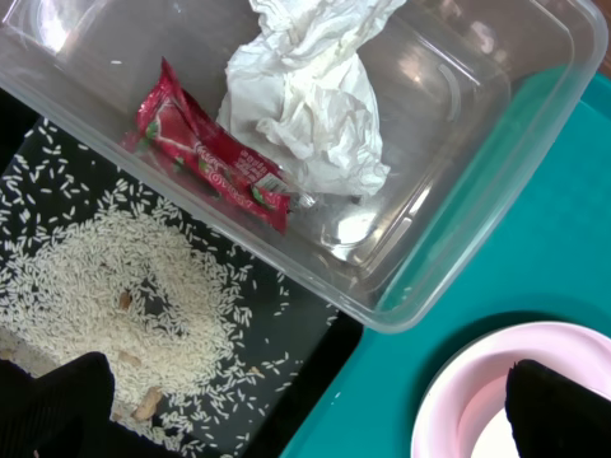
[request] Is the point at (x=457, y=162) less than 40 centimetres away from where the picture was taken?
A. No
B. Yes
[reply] B. Yes
